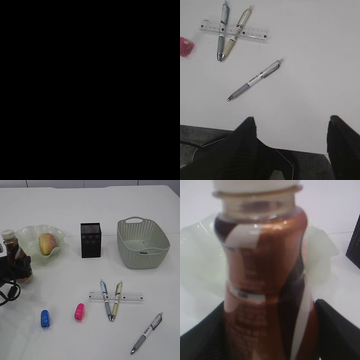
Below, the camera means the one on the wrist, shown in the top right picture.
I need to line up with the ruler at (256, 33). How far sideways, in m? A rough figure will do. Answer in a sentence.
Measured sideways from the fingers, the position of the ruler at (256, 33) is 0.07 meters to the left.
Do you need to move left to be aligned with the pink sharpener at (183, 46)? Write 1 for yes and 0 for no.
1
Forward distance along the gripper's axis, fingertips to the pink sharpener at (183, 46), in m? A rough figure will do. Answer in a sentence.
Moving straight along its axis, the tool tip reaches the level of the pink sharpener at (183, 46) after 0.31 meters.
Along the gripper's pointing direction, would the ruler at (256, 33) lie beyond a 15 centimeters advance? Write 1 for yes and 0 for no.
1
